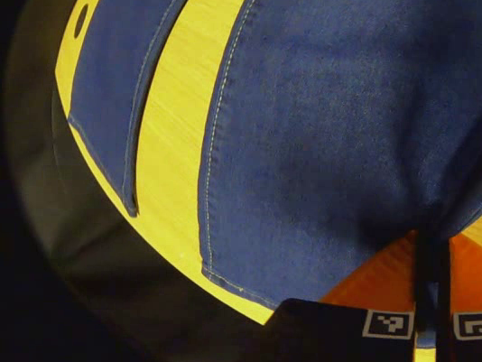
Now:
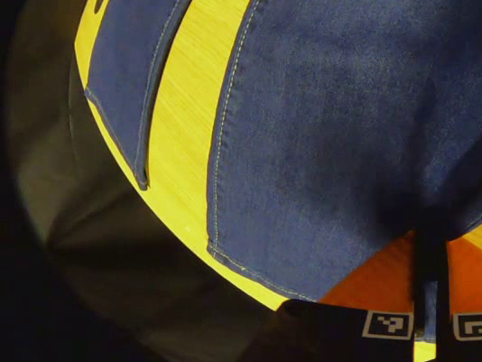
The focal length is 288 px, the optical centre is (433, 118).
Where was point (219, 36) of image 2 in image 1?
[207, 52]
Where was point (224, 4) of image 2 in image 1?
[211, 21]
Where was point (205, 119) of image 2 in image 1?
[194, 137]
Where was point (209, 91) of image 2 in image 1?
[198, 108]
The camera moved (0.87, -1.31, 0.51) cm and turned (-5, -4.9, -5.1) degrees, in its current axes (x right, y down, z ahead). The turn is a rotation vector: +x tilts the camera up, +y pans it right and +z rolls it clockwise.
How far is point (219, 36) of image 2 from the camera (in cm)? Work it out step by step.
Same point in image 1: (207, 52)
Lens distortion: too large to triangulate
Depth ≈ 13.6 cm
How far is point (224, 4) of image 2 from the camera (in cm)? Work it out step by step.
Same point in image 1: (211, 21)
Lens distortion: too large to triangulate
Depth ≈ 13.2 cm
